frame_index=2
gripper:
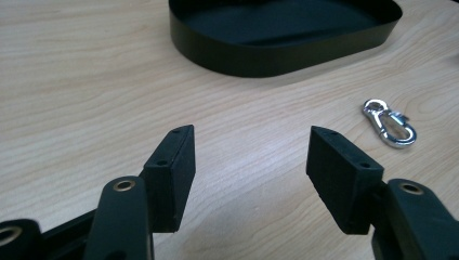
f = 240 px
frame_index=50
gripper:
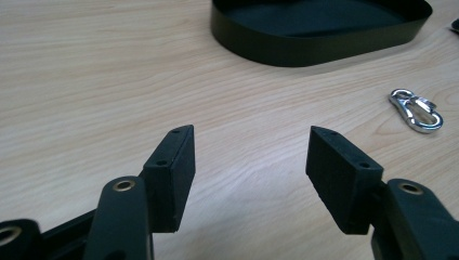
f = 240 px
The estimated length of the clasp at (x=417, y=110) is 4.7 cm.
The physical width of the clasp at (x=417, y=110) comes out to 2.4 cm.
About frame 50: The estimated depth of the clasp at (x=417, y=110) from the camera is 19.7 cm.
